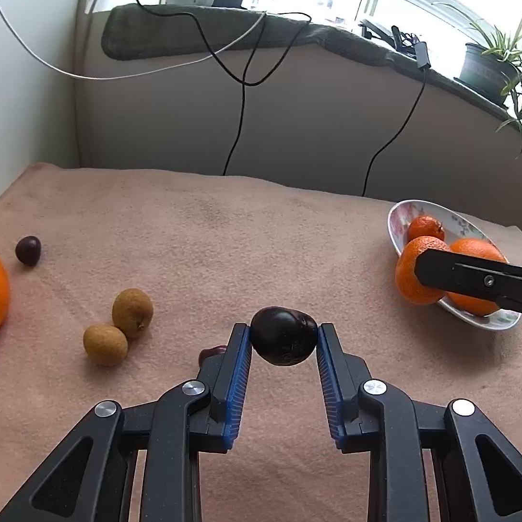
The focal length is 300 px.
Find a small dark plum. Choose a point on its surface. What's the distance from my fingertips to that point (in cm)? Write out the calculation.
Where the fingertips would meet: at (283, 333), depth ~ 13.1 cm
Small dark plum: at (283, 336), depth ~ 10.8 cm
Ahead = object depth - fingertip depth = 10.8 - 13.1 = -2.3 cm
Right of the fingertips ~ 0.0 cm
Down from the fingertips ~ -0.5 cm
Straight-line distance = sqrt(ahead**2 + right**2 + down**2) = sqrt((-2.3)**2 + 0.0**2 + (-0.5)**2) = 2.4 cm
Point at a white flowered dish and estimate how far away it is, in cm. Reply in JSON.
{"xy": [403, 213], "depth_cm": 30.0}
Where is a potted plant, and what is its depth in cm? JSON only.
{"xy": [499, 70], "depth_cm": 40.1}
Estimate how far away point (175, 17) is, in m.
0.280
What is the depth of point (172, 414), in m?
0.066
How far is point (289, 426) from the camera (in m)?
0.148
